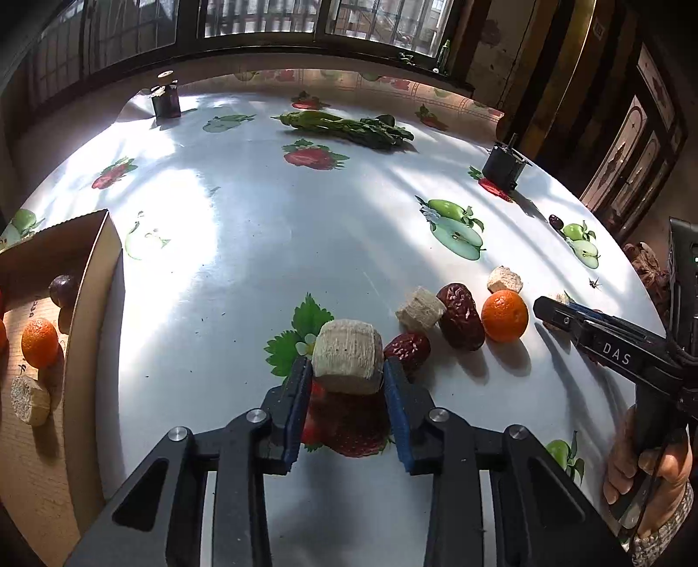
Operator: A puck slides from the orange at [504, 315] horizontally toward the left border of the image. Will it go over the image's central vertical line?
Robot: yes
Operator: In a horizontally flipped copy of this photo, is the orange at [504, 315] to the left or right of the pale beige chunk?
Robot: left
